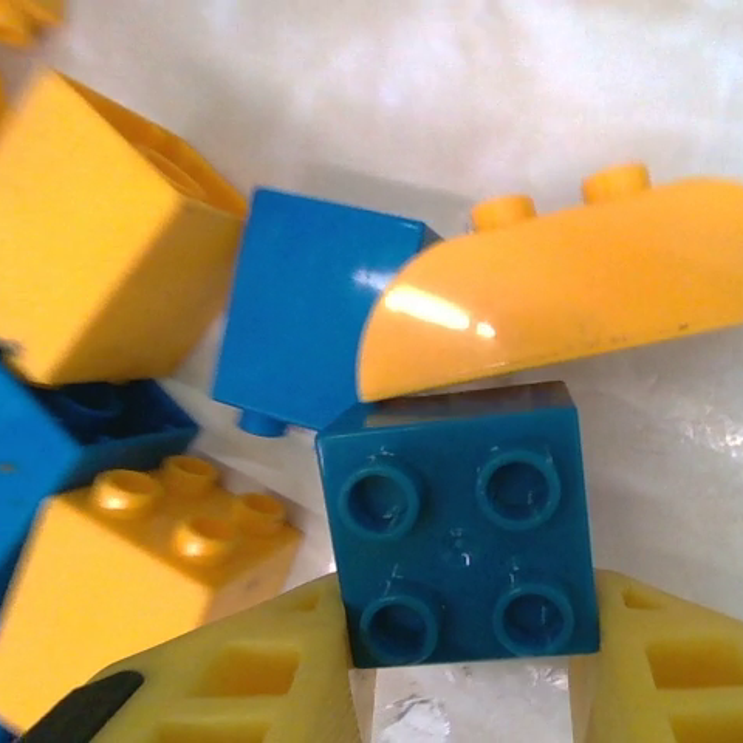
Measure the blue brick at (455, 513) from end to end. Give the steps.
Physical size ≈ 3.4 cm
Opposite edges: (443, 395), (471, 660)
Size in pixels = √((471 - 443)² + (660 - 395)²) = 266 px
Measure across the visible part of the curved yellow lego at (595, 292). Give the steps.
Physical size ≈ 1.9 cm
Opposite edges: (578, 208), (608, 350)
Size in pixels = √((608 - 578)² + (350 - 208)²) = 145 px
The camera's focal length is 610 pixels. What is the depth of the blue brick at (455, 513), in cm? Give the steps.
Distance = focal length · physical size / size in pixels = 610 · 3.4 / 266 = 7.8 cm
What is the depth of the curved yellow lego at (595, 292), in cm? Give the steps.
Distance = focal length · physical size / size in pixels = 610 · 1.9 / 145 = 8.0 cm
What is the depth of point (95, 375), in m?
0.10
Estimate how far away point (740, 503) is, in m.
0.10
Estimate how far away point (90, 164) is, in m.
0.09
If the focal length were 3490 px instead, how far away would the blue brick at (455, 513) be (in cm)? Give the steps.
Distance = focal length · physical size / size in pixels = 3490 · 3.4 / 266 = 44.6 cm
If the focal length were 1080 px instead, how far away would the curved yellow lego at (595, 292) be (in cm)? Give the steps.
Distance = focal length · physical size / size in pixels = 1080 · 1.9 / 145 = 14.2 cm
